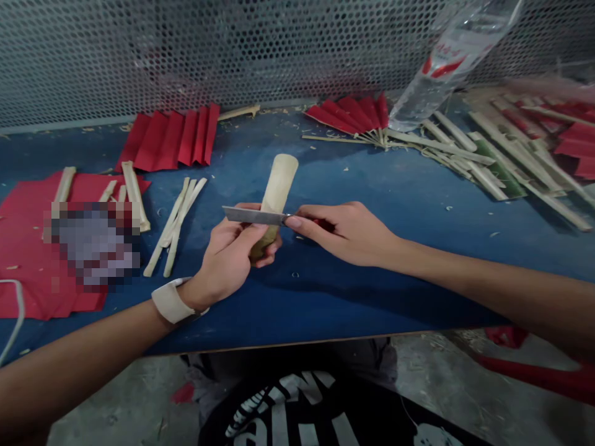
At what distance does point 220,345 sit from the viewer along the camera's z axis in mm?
211

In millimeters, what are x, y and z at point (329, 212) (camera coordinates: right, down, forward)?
(32, -14, 211)

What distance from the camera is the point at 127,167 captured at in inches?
12.73

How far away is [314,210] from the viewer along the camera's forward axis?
8.45 inches

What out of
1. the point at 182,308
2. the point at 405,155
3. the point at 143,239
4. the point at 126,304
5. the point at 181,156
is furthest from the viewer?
the point at 405,155

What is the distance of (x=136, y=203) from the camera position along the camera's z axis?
289 mm

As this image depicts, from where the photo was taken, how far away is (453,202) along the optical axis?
13.70 inches

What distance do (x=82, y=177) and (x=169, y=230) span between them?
0.257 m

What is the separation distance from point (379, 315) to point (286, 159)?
261mm

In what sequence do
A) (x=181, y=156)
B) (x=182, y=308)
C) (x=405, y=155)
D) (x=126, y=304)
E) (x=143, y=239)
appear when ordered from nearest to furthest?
(x=182, y=308), (x=126, y=304), (x=143, y=239), (x=181, y=156), (x=405, y=155)

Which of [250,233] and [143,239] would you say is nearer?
[250,233]

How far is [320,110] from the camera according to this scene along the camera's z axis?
445 millimetres

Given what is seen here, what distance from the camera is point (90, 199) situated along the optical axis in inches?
11.36

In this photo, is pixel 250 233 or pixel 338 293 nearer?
pixel 250 233

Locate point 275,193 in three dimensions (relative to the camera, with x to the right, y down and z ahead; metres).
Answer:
(-0.023, -0.038, 0.191)

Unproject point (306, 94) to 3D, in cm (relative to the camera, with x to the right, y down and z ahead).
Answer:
(1.7, -37.8, 44.5)

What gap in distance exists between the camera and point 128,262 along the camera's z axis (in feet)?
0.787

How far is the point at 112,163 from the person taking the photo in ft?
1.113

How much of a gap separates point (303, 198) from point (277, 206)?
0.135m

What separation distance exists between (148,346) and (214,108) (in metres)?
0.542

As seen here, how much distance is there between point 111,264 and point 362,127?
1.780ft

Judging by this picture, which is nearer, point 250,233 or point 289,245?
point 250,233

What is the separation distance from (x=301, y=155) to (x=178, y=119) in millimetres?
310
